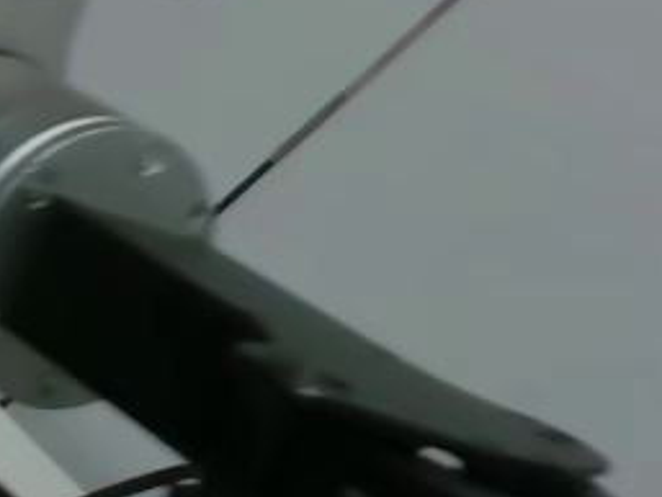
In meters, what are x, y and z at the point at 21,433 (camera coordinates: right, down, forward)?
(-0.138, 0.083, 0.690)

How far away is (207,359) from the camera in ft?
0.818

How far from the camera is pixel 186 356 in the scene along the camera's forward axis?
0.252m

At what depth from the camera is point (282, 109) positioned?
0.717 m

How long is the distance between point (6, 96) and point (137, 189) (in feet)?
0.100

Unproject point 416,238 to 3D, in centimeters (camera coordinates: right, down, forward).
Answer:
(3.9, -0.5, 72.3)

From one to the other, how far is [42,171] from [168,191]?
29 mm

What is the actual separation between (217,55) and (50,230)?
1.468ft

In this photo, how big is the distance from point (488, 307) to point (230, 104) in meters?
0.152

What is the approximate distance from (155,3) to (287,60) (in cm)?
6.4

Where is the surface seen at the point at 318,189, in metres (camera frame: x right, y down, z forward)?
(-0.006, -0.027, 0.723)

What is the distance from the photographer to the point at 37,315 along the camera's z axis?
27.5 cm

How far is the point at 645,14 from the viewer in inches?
27.39

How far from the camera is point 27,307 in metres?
0.277

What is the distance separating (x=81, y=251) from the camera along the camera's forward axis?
0.269 m

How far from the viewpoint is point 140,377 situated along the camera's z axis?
259 millimetres

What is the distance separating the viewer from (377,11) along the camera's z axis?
2.314 ft
